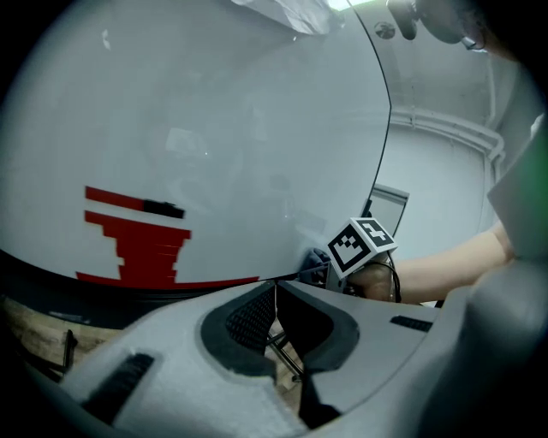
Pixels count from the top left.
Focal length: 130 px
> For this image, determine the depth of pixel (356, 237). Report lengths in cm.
17.5 centimeters.
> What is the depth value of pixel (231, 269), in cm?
17.8 centimeters, roughly.
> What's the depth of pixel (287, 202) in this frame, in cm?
Around 19.6 centimeters.
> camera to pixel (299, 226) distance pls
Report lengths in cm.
Looks like 24.0 centimeters.
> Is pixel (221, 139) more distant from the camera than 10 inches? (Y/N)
N
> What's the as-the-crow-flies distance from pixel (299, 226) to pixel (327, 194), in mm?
Somewhere around 98 millimeters.
